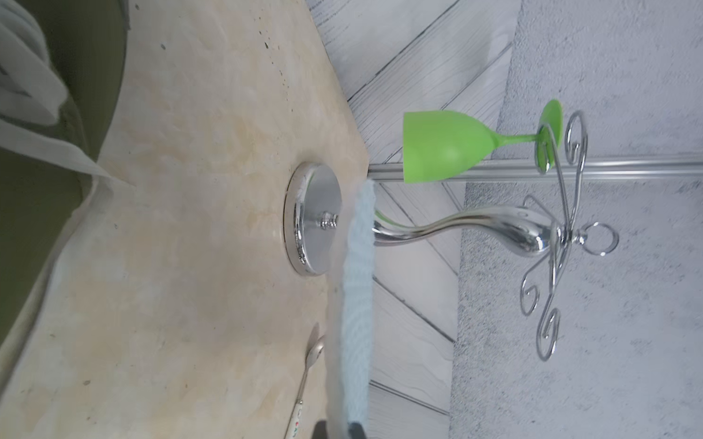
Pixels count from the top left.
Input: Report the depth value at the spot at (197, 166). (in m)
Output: 0.250 m
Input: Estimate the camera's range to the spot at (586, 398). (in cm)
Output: 59.7 cm
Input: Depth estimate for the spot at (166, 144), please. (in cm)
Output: 22.2 cm
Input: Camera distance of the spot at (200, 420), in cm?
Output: 25.6 cm
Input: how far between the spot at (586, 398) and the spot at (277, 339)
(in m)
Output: 0.595 m
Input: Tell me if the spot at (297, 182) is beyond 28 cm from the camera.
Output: Yep
